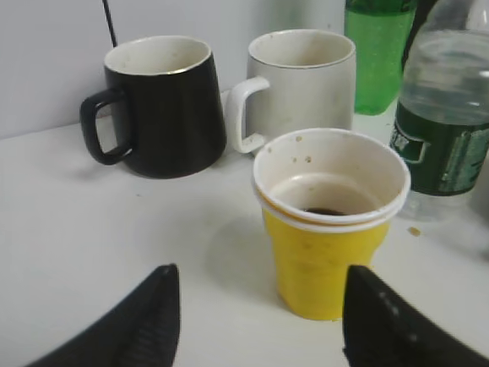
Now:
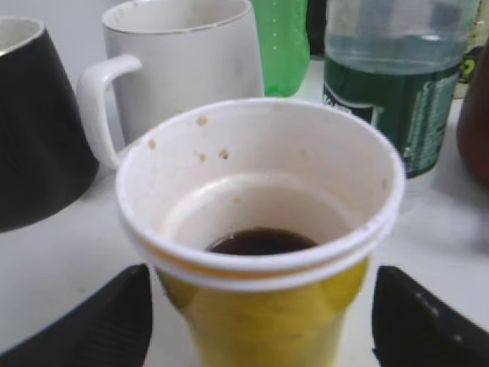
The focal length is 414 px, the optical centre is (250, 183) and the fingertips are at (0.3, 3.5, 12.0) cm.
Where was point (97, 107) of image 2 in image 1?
[237, 111]
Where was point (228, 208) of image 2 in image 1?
[305, 193]
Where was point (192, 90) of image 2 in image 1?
[300, 109]
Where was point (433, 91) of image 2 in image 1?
[469, 138]
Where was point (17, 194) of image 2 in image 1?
[175, 156]
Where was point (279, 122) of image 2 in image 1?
[344, 145]
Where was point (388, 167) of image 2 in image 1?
[402, 182]
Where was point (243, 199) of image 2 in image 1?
[315, 188]
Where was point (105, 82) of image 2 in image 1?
[245, 95]
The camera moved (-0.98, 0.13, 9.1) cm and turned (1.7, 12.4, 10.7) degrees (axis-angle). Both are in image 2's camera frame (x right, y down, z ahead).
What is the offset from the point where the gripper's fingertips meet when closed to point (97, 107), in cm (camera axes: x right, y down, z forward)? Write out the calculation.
Match in image 1: (237, 111)
Lens distortion: small
Corrected for the turn = (237, 111) rotated by (-1.7, -12.4, -10.7) degrees = (133, 134)
Shift in x = 133 − 97 = 36 px
Pixels from centre = 133 − 250 = -117 px
Depth = (focal length × move right − pixels from centre × move ahead) ÷ shift = (414 × (-0.98) − (-117) × 9.1) ÷ 36 = (-405.72 − (-1064.7)) ÷ 36 = 658.98 ÷ 36 = 18.3 cm
Right of the camera = (x − centre x) × depth ÷ focal length = (97 − 250) × 18.3 ÷ 414 = -6.8 cm
Down from the camera = (y − centre y) × depth ÷ focal length = (107 − 183) × 18.3 ÷ 414 = -3.4 cm
From the fingertips = (right, down, depth) − fingertips = (-6.8, -3.4, 18.3) − (0.3, 3.5, 12.0) = (-7.1, -6.9, 6.3) cm
Between the fingers? no
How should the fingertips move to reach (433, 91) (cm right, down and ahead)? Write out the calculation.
Match in image 1: (469, 138)
Lens distortion: small
Corrected for the turn = (469, 138) rotated by (-1.7, -12.4, -10.7) degrees = (355, 125)
Shift in x = 355 − 433 = -78 px
Pixels from centre = 355 − 250 = 105 px
Depth = (focal length × move right − pixels from centre × move ahead) ÷ shift = (414 × (-0.98) − 105 × 9.1) ÷ (-78) = (-405.72 − 955.5) ÷ (-78) = -1361.22 ÷ (-78) = 17.5 cm
Right of the camera = (x − centre x) × depth ÷ focal length = (433 − 250) × 17.5 ÷ 414 = 7.7 cm
Down from the camera = (y − centre y) × depth ÷ focal length = (91 − 183) × 17.5 ÷ 414 = -3.9 cm
From the fingertips = (right, down, depth) − fingertips = (7.7, -3.9, 17.5) − (0.3, 3.5, 12.0) = (7.4, -7.4, 5.5) cm
Between the fingers? no
